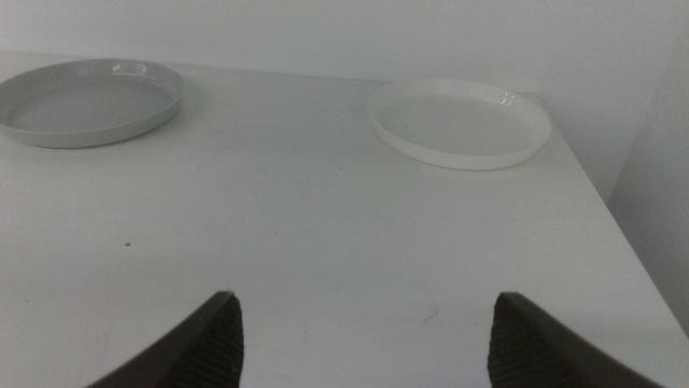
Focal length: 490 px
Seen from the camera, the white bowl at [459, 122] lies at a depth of 524 mm.
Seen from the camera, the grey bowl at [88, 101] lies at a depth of 527 mm.
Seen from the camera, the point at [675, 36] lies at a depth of 571 mm.
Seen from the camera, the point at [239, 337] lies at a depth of 110 mm.
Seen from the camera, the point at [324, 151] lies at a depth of 460 mm.
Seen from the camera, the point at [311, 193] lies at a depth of 400 mm.
